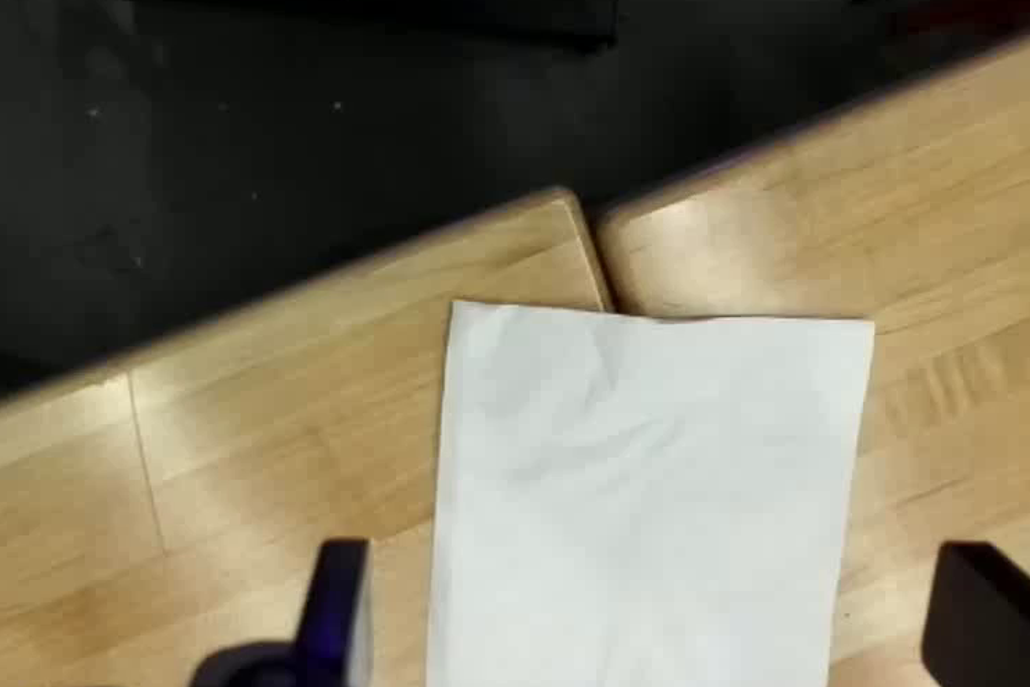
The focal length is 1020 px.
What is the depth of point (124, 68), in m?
1.007
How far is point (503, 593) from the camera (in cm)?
39.5
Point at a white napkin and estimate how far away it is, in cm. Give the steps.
Pixel: (651, 524)
Endpoints: (436, 513), (845, 532)
Size in pixels = sqrt((845 - 436)^2 + (532 - 513)^2) = 409 px
Real size: about 16.6 cm
Distance = focal length * real size / size in pixels = 1020 * 16.6 / 409 = 41.4 cm
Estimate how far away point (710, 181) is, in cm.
37.7
